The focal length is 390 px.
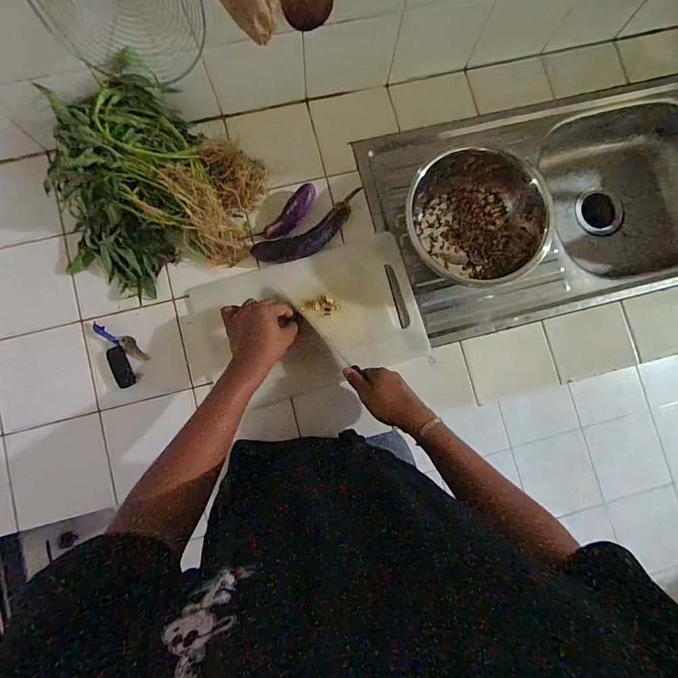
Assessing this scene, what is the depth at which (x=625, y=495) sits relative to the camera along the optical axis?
5.328 ft

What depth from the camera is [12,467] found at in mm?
616

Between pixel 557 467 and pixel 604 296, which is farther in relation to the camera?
pixel 557 467

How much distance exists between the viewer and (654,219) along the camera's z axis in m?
0.833

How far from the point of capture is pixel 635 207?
845mm

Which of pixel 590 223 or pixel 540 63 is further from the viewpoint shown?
pixel 590 223

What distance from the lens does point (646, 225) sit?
0.840 m

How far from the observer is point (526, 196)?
2.206 ft

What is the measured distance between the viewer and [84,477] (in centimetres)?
62.4

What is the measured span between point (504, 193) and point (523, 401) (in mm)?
1221

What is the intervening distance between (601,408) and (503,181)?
4.553 ft

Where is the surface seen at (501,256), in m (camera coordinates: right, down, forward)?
(0.295, -0.148, 0.698)

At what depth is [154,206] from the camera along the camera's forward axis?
61.0 centimetres

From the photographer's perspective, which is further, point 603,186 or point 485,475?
point 603,186

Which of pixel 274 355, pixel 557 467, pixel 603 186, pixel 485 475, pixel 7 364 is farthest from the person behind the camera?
pixel 557 467

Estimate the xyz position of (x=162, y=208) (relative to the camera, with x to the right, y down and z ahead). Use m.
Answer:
(-0.281, -0.207, 0.613)

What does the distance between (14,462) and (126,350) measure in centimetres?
24.6

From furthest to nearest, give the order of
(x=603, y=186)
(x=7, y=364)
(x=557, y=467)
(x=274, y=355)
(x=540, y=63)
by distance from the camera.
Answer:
(x=557, y=467), (x=603, y=186), (x=540, y=63), (x=7, y=364), (x=274, y=355)

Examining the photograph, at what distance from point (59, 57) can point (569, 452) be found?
190.9 cm

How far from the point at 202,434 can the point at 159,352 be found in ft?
0.714

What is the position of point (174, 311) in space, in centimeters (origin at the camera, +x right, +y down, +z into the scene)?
(-28.0, -4.7, 65.8)

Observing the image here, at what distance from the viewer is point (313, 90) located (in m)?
0.694

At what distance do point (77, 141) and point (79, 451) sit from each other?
47.8 cm
